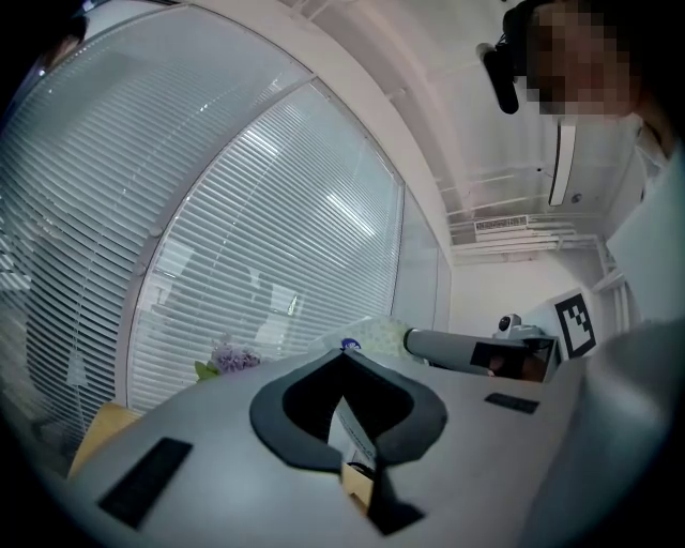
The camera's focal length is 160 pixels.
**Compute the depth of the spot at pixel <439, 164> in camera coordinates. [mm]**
The depth is 1892 mm.

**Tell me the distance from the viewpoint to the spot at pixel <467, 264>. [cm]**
Its depth is about 264.7 cm.

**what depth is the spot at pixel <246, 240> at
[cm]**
Estimated at 43.1 cm.

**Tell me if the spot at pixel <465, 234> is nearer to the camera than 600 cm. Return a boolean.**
true

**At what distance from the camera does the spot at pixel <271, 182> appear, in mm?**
About 484 mm.

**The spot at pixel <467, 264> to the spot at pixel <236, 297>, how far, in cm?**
That's roughly 350.1 cm.

